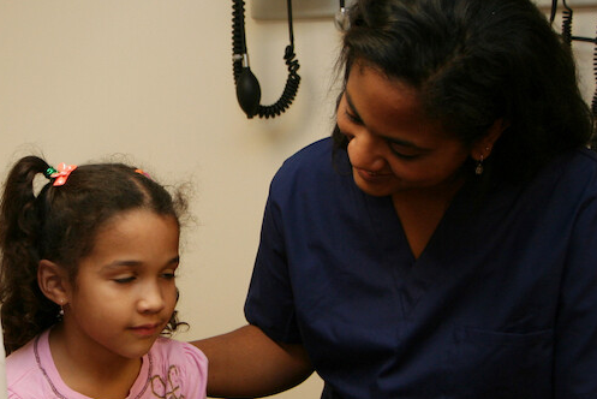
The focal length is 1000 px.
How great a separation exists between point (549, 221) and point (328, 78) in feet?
2.84

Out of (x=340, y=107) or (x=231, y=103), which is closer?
(x=340, y=107)

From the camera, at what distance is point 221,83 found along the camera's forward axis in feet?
6.98

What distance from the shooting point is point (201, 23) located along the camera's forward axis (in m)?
2.13

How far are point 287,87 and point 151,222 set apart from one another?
823 mm

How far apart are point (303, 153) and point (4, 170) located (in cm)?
121

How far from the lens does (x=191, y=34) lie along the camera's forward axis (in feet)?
7.02

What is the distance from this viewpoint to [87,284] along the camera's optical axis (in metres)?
1.24

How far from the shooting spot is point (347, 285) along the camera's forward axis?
1.37 metres

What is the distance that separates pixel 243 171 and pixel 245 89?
0.65 feet

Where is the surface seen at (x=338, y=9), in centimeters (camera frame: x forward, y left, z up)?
(200, -8, 38)

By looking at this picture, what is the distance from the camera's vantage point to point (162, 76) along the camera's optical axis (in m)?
2.18

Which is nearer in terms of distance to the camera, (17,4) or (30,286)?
(30,286)

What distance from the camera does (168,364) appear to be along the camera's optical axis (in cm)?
133

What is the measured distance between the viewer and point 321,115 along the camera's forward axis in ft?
6.75

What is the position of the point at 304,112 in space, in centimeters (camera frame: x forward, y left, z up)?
(207, -1, 18)

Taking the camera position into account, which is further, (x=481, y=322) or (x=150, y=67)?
(x=150, y=67)

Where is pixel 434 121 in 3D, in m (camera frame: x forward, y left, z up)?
(1.14, -0.15, 0.09)

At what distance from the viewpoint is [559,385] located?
4.07ft

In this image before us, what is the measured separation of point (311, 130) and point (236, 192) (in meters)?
0.22

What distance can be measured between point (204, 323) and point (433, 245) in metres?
1.01
